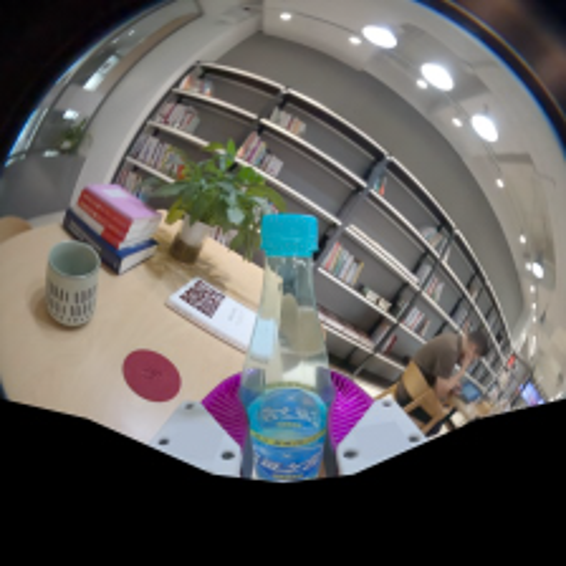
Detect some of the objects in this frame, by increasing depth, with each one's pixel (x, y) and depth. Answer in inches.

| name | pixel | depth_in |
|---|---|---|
| red round coaster | [150, 375] | 9.4 |
| book | [114, 203] | 13.4 |
| book | [120, 261] | 13.5 |
| book | [216, 312] | 18.1 |
| green potted plant | [210, 193] | 18.4 |
| wooden chair | [420, 392] | 43.3 |
| gray bookshelf | [420, 276] | 81.5 |

